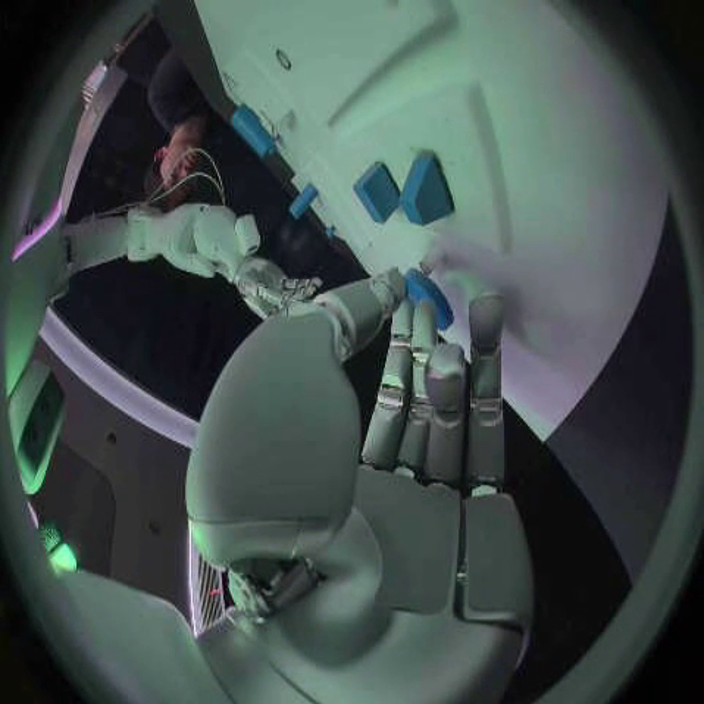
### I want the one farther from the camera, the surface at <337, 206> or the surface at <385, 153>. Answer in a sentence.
Of the surface at <337, 206> and the surface at <385, 153>, the camera is farther from the surface at <337, 206>.

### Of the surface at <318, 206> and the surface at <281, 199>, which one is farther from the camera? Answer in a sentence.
Depth comparison of the surface at <281, 199> and the surface at <318, 206>: the farther is the surface at <281, 199>.

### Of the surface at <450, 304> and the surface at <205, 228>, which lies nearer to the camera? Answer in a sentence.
Comparing how far the surface at <450, 304> and the surface at <205, 228> are from the camera, the nearer is the surface at <450, 304>.

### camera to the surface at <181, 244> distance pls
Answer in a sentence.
The range from the camera to the surface at <181, 244> is 27.2 centimetres.

